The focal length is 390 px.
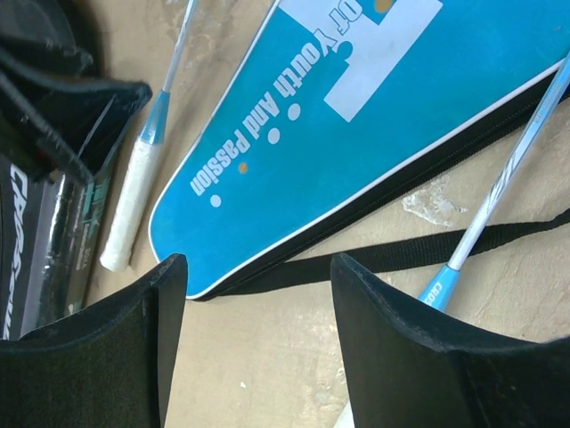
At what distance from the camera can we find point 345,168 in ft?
0.86

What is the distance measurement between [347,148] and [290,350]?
0.543ft

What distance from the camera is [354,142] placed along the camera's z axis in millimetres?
257

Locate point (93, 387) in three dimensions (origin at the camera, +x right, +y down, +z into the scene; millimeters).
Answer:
(-33, 30, 64)

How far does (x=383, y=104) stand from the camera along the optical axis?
0.24 metres

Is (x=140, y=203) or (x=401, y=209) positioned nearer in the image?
(x=401, y=209)

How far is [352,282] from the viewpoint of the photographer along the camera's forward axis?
0.375ft

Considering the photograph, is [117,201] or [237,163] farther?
[117,201]

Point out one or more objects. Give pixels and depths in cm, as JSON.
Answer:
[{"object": "long black tube", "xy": [69, 259], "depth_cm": 43.8}, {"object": "black strap", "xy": [501, 235], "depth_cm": 22.1}]

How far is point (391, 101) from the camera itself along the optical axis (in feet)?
0.79

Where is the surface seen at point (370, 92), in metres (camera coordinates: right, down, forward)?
(0.054, -0.077, 0.248)

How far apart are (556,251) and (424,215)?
0.225ft

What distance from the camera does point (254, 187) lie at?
0.31m

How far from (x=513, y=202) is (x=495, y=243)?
0.080ft

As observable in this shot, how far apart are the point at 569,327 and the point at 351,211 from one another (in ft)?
0.44

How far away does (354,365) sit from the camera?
0.11 m

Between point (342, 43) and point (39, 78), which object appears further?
point (342, 43)

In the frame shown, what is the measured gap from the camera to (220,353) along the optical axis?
357 mm
